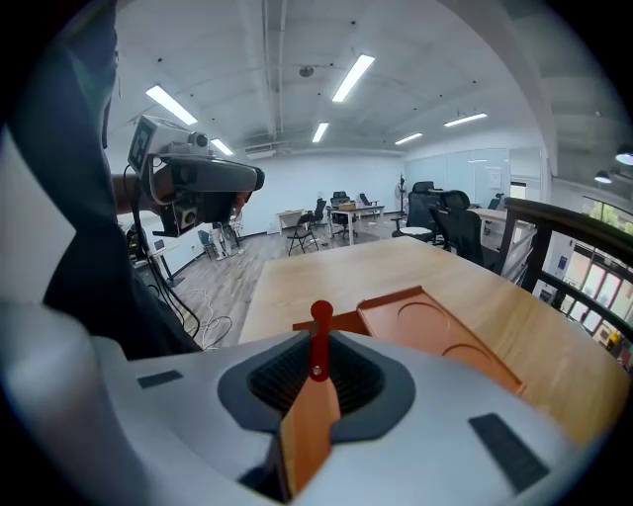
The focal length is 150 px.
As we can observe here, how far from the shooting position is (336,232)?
3.859 m

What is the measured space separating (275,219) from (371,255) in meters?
4.929

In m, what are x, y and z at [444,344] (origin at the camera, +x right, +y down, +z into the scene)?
(0.176, 0.121, 0.152)

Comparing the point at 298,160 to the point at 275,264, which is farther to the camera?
the point at 298,160

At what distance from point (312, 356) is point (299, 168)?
5643mm

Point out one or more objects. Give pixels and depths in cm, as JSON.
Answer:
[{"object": "box", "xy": [435, 331], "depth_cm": 17.6}]

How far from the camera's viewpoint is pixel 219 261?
3224 mm

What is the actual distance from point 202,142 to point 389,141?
6.822 metres

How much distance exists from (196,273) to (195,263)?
2.942ft

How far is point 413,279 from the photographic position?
41.7 cm

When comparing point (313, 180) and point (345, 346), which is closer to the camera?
point (345, 346)

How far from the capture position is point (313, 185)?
4959 millimetres

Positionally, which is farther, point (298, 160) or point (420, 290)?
point (298, 160)

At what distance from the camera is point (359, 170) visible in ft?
16.528

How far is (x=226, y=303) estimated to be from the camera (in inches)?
66.68

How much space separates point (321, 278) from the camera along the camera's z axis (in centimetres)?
50.7

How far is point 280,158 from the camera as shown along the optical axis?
4.528 meters

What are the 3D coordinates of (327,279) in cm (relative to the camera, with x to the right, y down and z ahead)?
(3.5, 7.4, 49.9)
